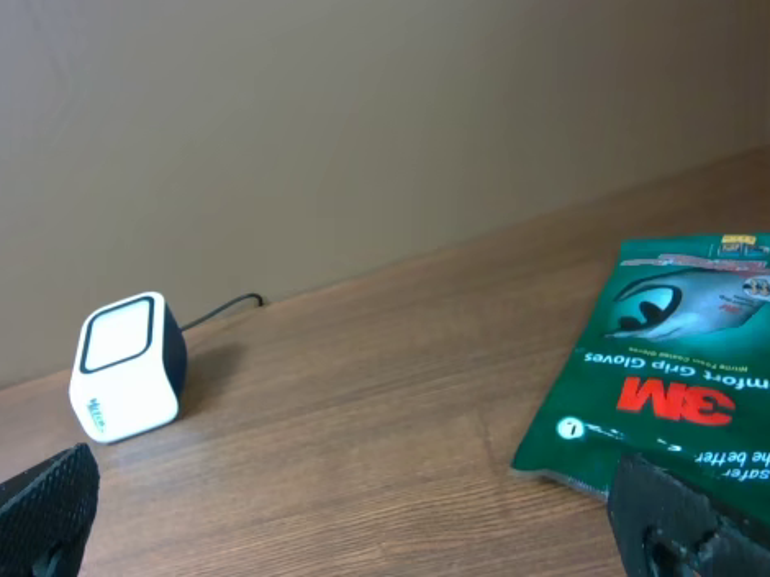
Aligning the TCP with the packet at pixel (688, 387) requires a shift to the right.
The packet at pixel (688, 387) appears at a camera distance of 12.3 in.
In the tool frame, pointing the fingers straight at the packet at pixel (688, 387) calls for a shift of 7.7 in to the right and 4.6 in down.
